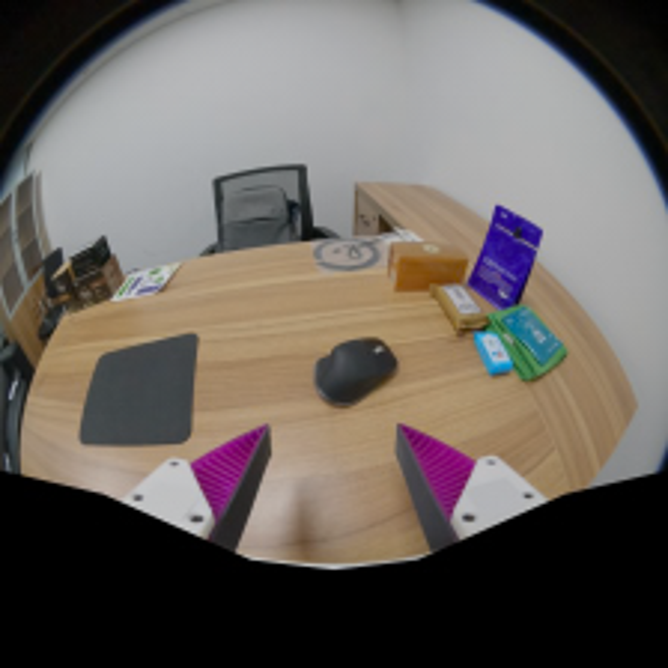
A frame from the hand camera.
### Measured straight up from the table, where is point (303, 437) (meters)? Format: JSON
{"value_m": 0.000}

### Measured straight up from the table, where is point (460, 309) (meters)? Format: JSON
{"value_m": 0.033}

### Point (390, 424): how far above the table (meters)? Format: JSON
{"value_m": 0.000}

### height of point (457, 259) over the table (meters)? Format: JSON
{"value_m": 0.074}

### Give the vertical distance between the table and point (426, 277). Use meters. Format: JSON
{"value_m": 0.031}

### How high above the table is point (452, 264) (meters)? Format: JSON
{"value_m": 0.061}

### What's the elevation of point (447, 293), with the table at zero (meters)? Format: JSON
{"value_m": 0.033}

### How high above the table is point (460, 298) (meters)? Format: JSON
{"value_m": 0.035}

